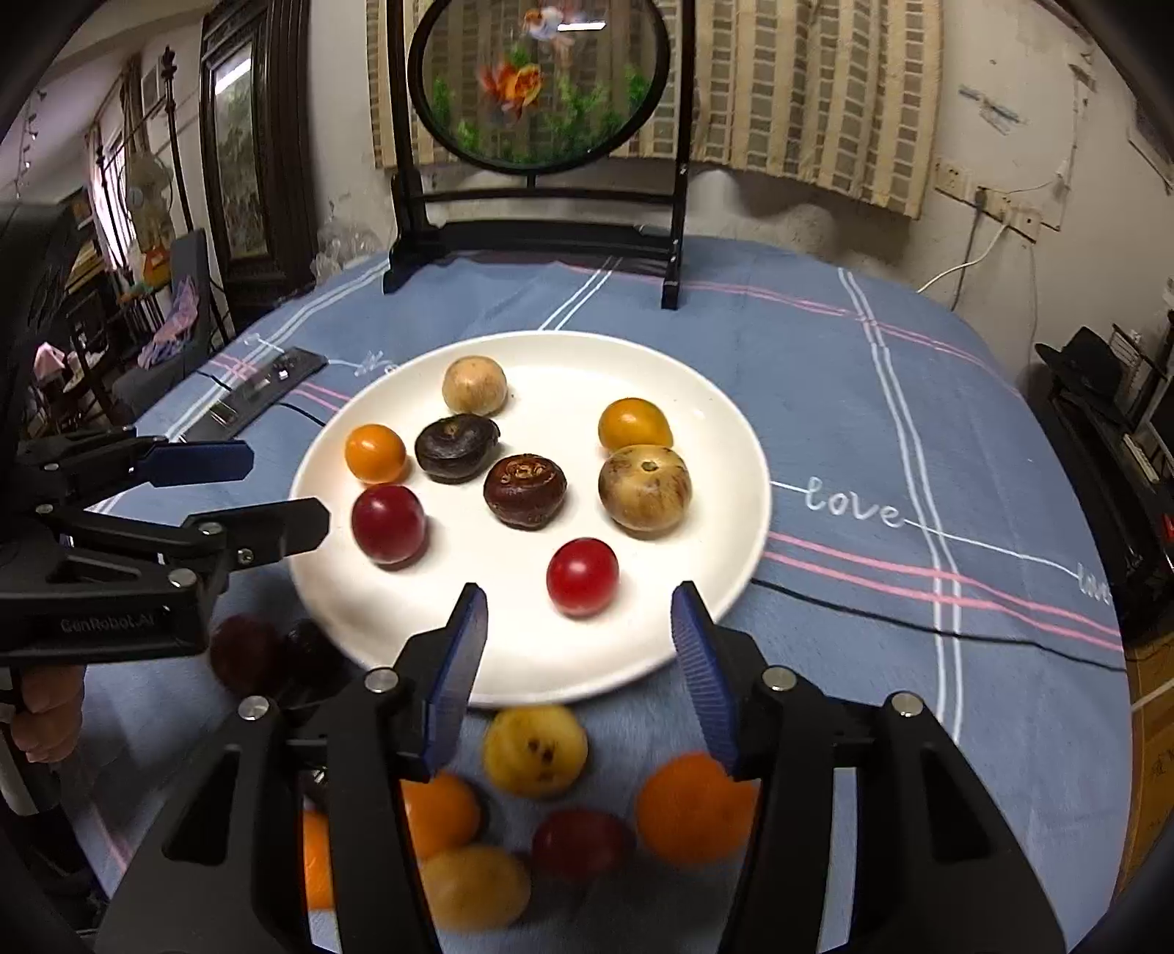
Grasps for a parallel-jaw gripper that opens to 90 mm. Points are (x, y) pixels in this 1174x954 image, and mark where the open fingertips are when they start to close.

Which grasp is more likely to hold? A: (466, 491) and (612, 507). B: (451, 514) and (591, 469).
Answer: B

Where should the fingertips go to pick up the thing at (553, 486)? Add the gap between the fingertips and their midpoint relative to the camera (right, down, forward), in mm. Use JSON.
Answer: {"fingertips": [[497, 548], [561, 456]], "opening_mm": 69, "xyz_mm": [-26, 10, 234]}

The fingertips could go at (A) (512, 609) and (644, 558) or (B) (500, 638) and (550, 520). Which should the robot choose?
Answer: A

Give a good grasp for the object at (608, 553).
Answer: [[525, 592], [643, 584]]

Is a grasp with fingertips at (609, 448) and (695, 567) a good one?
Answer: Yes

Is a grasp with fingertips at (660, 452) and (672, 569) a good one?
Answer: Yes

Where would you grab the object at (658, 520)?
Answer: [[578, 496], [708, 510]]

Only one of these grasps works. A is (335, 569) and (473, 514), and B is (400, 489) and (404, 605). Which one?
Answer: B

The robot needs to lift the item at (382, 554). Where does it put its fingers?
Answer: [[349, 589], [439, 492]]

